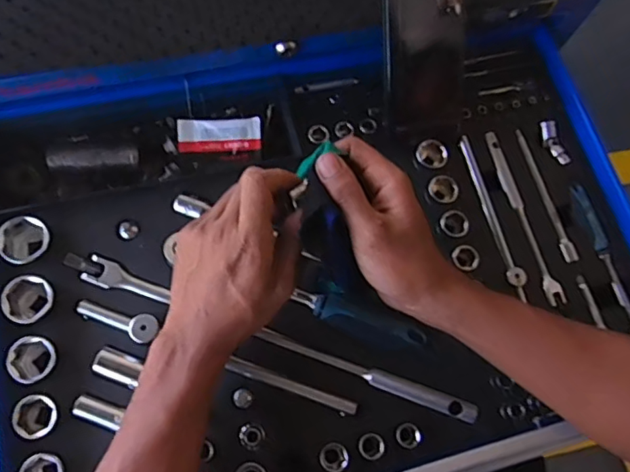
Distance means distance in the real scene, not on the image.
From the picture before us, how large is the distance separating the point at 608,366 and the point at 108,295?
0.396 meters

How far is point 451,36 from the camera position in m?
0.503

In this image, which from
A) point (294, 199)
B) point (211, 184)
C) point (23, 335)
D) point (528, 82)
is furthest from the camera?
point (528, 82)

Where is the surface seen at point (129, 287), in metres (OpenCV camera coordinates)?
(-0.161, 0.044, 0.467)

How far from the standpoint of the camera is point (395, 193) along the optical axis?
1.309 ft

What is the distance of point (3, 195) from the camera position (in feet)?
1.573

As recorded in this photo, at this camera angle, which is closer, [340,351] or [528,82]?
[340,351]

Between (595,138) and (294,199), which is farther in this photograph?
(595,138)

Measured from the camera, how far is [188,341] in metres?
0.390

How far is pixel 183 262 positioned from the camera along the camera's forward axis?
401 millimetres

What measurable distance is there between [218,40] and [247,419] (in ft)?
1.070

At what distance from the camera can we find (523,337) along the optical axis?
0.400 m

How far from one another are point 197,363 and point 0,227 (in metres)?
0.223

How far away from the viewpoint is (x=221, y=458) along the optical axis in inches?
16.98

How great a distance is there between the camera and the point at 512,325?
0.401 m

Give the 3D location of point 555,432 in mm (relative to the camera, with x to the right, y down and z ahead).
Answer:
(189, 155, 424)

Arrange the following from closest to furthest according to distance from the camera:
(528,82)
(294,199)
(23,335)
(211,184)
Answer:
(294,199), (23,335), (211,184), (528,82)

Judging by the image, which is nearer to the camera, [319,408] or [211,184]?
[319,408]

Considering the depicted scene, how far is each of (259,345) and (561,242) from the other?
311 millimetres

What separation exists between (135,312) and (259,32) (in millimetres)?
270

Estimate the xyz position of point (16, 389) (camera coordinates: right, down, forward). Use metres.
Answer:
(-0.232, 0.120, 0.420)

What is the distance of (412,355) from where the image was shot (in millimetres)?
466

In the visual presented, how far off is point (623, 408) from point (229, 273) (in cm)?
29.5
